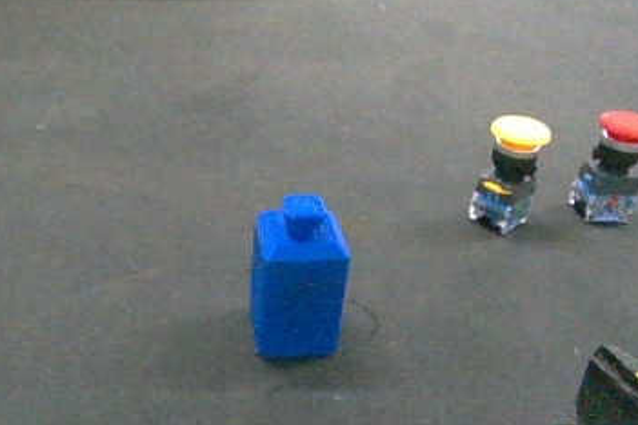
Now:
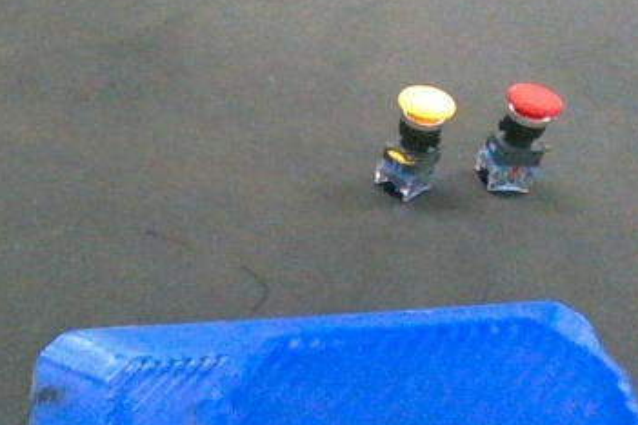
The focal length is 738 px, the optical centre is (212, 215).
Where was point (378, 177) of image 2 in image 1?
[473, 211]
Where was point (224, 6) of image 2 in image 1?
[288, 66]
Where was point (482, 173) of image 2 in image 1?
[577, 205]
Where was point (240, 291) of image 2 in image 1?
[350, 321]
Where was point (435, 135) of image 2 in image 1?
[531, 163]
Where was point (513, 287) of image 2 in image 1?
[633, 311]
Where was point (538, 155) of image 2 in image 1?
[637, 182]
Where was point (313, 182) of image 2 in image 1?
[405, 218]
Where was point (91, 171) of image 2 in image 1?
[181, 215]
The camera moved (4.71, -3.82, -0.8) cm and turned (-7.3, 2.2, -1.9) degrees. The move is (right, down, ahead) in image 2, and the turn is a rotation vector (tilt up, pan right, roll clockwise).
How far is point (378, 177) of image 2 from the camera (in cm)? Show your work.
Same point in image 1: (473, 211)
Lens distortion: small
With the camera's turn undone = (473, 211) rotated by (7.3, -2.2, 1.9) degrees = (445, 125)
Disparity in x = 445 - 378 = 67 px
Pixels from centre = 445 - 212 = 233 px
Depth = (focal length * move right - pixels from centre * move ahead) / disparity = (738 * 4.71 - 233 * (-0.8)) / 67 = (3475.98 - (-186.4)) / 67 = 3662.38 / 67 = 54.7 cm
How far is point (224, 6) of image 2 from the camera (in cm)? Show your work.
Same point in image 1: (288, 66)
Lens distortion: small
With the camera's turn undone = (288, 66) rotated by (7.3, -2.2, 1.9) degrees = (268, -32)
Disparity in x = 268 - 224 = 44 px
Pixels from centre = 268 - 212 = 56 px
Depth = (focal length * move right - pixels from centre * move ahead) / disparity = (738 * 4.71 - 56 * (-0.8)) / 44 = (3475.98 - (-44.8)) / 44 = 3520.78 / 44 = 80.0 cm
